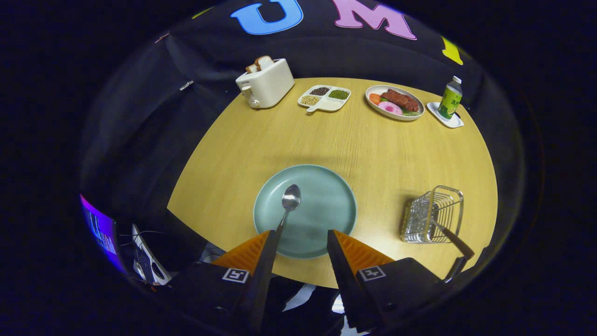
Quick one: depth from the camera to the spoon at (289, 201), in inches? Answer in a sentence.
From the lens, the spoon at (289, 201) is about 12.4 in away.
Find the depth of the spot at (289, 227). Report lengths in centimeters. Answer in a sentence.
From where the picture was taken, the spot at (289, 227) is about 29.1 cm away.
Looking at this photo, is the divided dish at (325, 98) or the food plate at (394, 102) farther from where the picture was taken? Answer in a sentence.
Of the divided dish at (325, 98) and the food plate at (394, 102), the one sitting further away is the divided dish.
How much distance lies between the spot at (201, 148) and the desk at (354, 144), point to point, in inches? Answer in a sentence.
The distance separating the spot at (201, 148) and the desk at (354, 144) is roughly 21.9 in.
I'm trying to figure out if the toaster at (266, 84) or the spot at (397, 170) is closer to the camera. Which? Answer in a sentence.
Out of the toaster at (266, 84) and the spot at (397, 170), closest to the camera is the spot at (397, 170).
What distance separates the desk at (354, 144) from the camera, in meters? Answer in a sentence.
From where the picture was taken, the desk at (354, 144) is about 0.353 m away.
